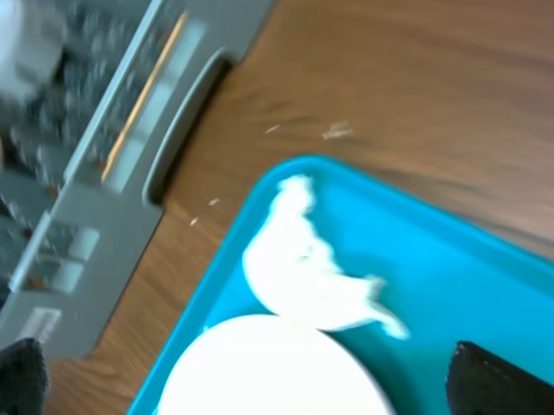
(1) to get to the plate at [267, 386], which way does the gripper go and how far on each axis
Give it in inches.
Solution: right: 0.6 inches, down: 6.7 inches, forward: 5.9 inches
